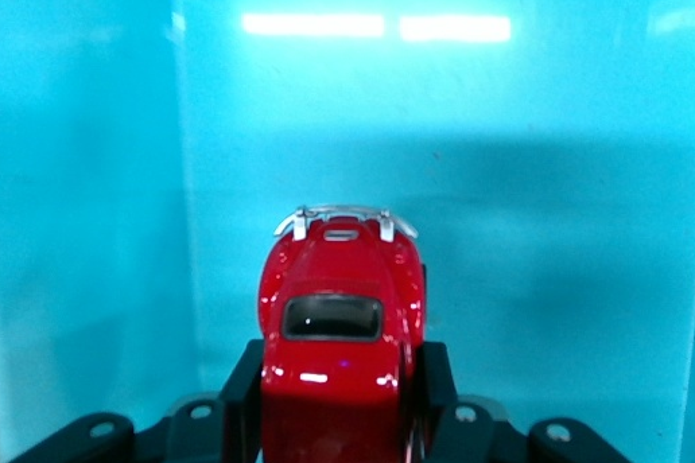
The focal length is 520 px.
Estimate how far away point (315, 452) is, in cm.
11.5
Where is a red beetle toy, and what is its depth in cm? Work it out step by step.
Pixel: (338, 369)
Endpoints: (262, 356), (416, 353)
Size in the image = sqrt((416 - 262)**2 + (356 - 353)**2) = 154 px
Physical size ~ 3.7 cm
Distance from the camera = focal length * physical size / size in the image = 520 * 3.7 / 154 = 12.5 cm
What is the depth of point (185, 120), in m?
0.222
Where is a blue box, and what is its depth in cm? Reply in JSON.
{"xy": [72, 195], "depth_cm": 16.3}
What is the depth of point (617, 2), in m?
0.201
